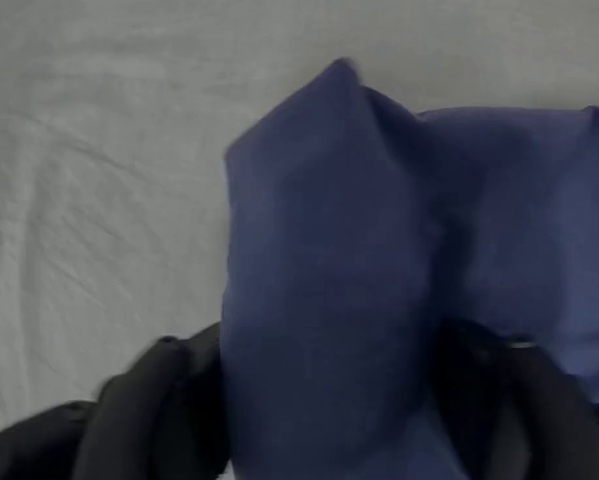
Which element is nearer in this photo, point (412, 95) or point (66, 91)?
point (412, 95)

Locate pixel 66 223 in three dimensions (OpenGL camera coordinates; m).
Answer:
(-0.145, 0.003, -0.204)

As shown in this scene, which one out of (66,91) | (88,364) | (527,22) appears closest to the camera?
(527,22)

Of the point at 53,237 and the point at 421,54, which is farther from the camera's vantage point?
the point at 53,237

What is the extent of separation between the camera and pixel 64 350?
19.4cm

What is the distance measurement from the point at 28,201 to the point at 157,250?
118mm

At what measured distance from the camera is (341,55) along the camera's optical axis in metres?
0.178

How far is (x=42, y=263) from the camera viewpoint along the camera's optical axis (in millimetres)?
205

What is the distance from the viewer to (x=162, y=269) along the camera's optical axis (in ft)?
0.609

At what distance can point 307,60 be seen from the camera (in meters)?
0.182

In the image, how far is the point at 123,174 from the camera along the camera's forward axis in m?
0.198

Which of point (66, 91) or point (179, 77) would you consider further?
point (66, 91)

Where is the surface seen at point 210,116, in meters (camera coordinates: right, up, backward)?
(-0.050, 0.065, -0.190)

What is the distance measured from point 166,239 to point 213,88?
0.284 feet

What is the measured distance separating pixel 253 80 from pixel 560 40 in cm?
18.0

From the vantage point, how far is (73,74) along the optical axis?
0.723ft

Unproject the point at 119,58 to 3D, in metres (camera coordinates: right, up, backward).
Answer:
(-0.127, 0.115, -0.212)

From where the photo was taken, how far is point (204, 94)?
193 mm

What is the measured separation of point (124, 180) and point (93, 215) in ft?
0.096

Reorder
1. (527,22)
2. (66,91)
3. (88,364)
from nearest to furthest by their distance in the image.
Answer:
(527,22) < (88,364) < (66,91)

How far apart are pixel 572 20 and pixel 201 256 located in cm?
25.1

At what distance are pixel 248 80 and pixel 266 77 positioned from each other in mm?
11

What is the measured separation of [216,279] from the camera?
17.9 cm
